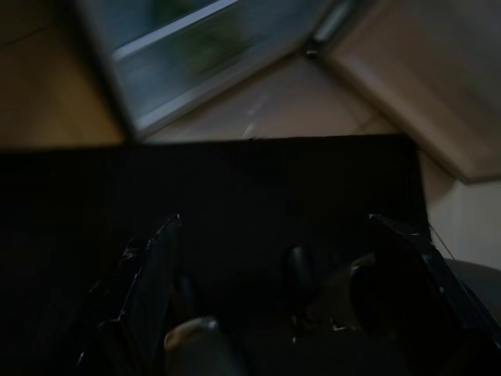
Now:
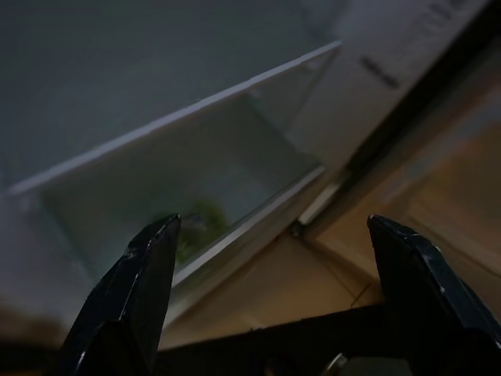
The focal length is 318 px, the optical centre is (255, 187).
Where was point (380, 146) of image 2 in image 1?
out of view
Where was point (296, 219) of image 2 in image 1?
[310, 37]
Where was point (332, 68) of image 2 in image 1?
out of view
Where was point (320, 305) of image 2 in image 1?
[323, 128]
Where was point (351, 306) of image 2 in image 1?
[354, 134]
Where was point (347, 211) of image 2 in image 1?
[373, 12]
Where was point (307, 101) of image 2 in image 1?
out of view
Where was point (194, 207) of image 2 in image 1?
out of view
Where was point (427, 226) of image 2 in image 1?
[459, 26]
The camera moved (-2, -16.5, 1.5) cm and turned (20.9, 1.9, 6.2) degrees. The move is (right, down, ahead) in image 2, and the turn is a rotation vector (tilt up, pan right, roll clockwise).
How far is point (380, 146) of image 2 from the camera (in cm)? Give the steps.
Match in image 1: out of view, so can't triangulate
Depth ≈ 52.0 cm
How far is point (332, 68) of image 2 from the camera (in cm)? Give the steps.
Match in image 1: out of view, so can't triangulate
Depth ≈ 47.2 cm
